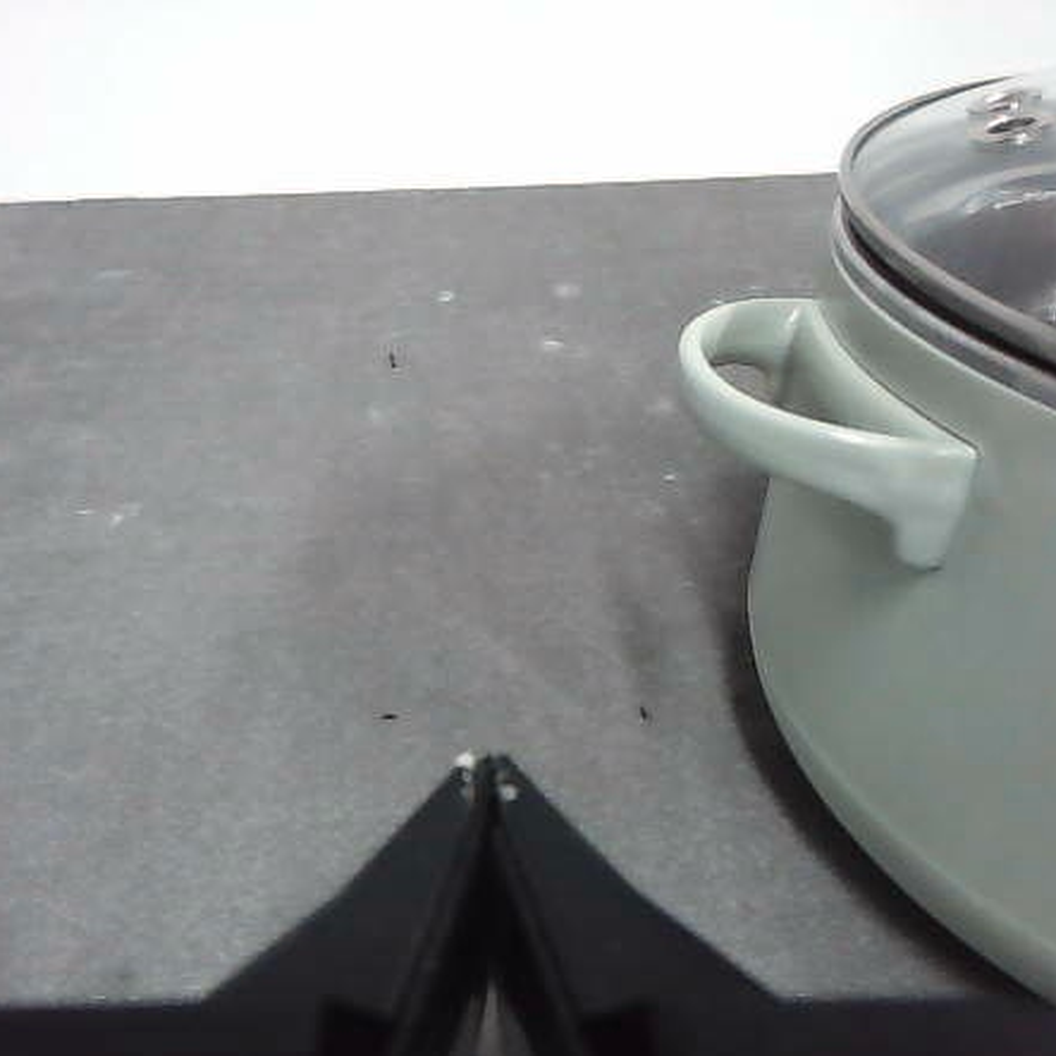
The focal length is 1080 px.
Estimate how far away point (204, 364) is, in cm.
50.7
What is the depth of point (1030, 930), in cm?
20.4
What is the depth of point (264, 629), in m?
0.343
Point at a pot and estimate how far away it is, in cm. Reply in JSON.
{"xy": [990, 574], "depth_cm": 18.7}
